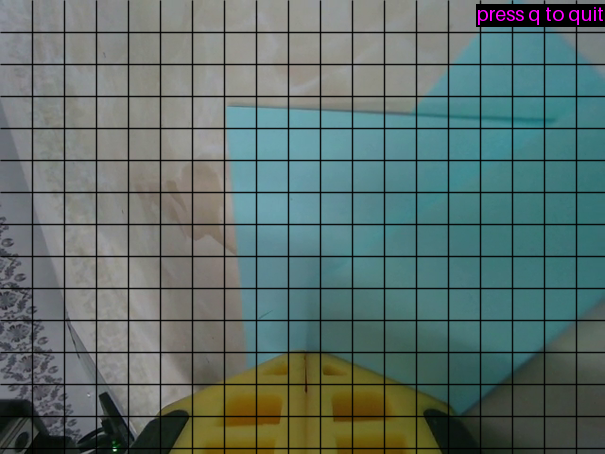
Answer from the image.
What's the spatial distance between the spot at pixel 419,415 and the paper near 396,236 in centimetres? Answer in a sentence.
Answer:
The segment joining the spot at pixel 419,415 and the paper near 396,236 has a length of 3.0 centimeters.
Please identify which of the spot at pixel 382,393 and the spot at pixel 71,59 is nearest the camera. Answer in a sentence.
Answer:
Between the spot at pixel 71,59 and the spot at pixel 382,393, the nearer to the camera turns out to be the spot at pixel 382,393.
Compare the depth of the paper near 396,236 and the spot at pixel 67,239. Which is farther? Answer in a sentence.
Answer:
Comparing the spot at pixel 67,239 and the paper near 396,236, the more distant object is the spot at pixel 67,239.
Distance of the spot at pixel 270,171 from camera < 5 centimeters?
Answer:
no
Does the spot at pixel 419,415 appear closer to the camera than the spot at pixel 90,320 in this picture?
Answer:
yes
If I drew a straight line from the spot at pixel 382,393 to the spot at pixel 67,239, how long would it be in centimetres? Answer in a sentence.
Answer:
Going straight from the spot at pixel 382,393 to the spot at pixel 67,239 covers 39.5 centimeters.
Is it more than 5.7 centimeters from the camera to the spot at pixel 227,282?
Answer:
yes
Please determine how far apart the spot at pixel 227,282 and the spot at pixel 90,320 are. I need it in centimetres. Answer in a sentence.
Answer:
Measured in 3D, the distance from the spot at pixel 227,282 to the spot at pixel 90,320 is 35.3 centimeters.
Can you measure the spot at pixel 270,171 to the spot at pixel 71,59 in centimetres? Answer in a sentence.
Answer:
The actual distance between the spot at pixel 270,171 and the spot at pixel 71,59 is close to 16.2 centimeters.
